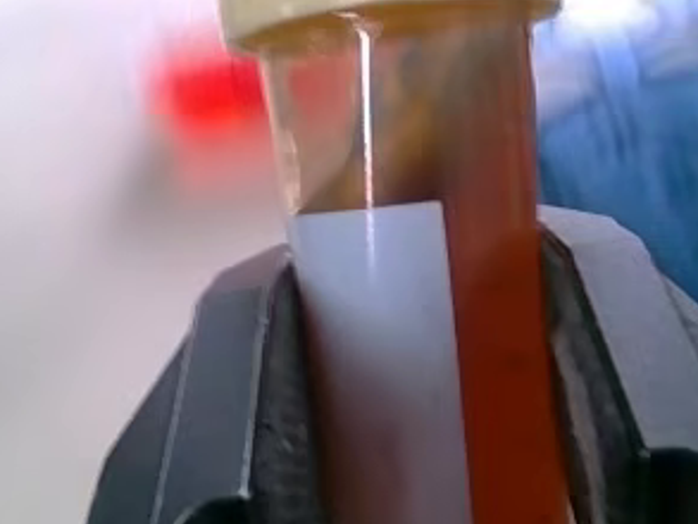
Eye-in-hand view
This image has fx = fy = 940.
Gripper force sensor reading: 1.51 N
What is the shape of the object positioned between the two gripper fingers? It is roughly cylindrical.
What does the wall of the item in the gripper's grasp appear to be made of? It appears to be made of clear plastic or glass.
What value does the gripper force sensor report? 1.51 N
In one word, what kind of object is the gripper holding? Tube
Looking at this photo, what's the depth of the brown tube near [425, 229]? 0.080 m
